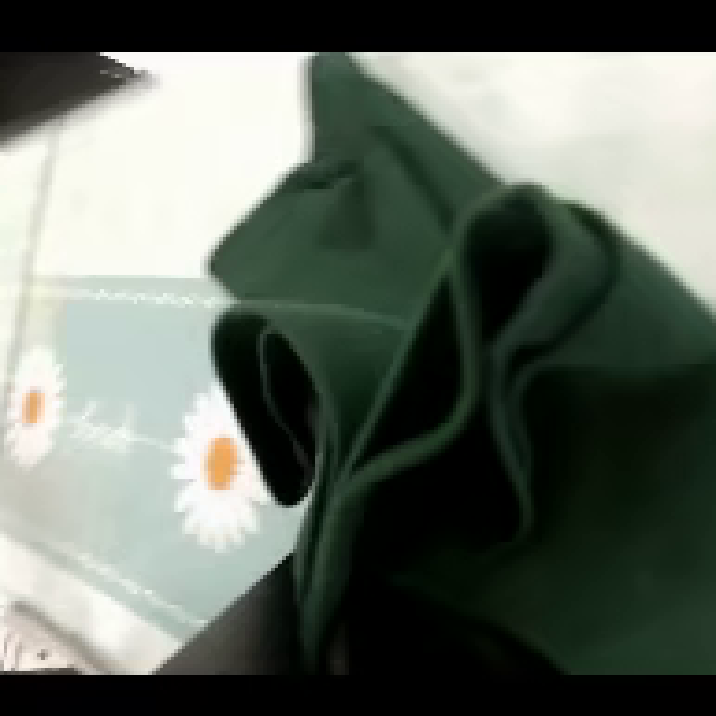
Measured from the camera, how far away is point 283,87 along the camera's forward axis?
0.626 m

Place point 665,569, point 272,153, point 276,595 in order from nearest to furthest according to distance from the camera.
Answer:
point 276,595, point 665,569, point 272,153

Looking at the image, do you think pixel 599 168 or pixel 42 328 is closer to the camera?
pixel 599 168

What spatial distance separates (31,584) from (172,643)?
0.791 feet

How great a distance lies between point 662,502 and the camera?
35.2 cm

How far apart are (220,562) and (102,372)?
24.9 cm

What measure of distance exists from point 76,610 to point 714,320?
567 millimetres

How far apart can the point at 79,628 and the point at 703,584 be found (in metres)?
0.536

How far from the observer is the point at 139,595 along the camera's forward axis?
0.645 meters

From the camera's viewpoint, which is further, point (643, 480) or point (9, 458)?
point (9, 458)

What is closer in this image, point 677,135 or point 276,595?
point 276,595

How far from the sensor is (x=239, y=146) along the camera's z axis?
65.3 centimetres

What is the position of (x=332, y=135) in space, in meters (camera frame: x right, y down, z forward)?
(-0.017, -0.143, 0.558)

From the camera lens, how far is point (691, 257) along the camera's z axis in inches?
15.34

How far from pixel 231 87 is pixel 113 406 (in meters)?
0.281

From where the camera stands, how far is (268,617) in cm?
14.9

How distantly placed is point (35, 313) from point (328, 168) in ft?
1.468

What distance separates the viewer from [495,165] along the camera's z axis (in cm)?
47.8

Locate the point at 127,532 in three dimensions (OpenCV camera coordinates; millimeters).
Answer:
(-186, 141, 673)

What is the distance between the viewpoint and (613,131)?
43.0 cm

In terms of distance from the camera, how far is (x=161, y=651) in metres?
0.613

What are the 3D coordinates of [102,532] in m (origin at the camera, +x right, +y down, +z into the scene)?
(-0.217, 0.148, 0.702)

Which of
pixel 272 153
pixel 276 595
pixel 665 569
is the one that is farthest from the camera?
pixel 272 153
